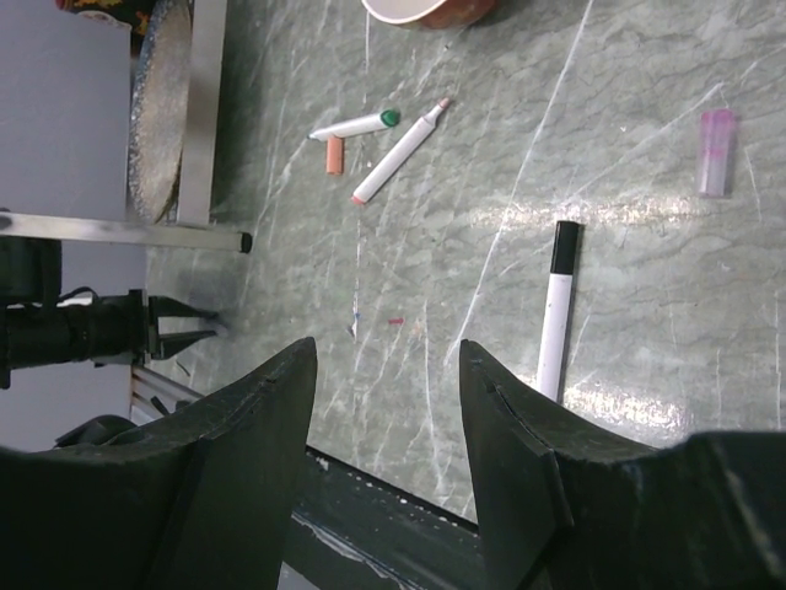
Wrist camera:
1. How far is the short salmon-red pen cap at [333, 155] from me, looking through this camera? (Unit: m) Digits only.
0.416
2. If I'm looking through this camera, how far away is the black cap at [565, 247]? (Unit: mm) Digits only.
273
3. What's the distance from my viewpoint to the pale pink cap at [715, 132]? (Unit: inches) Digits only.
9.0
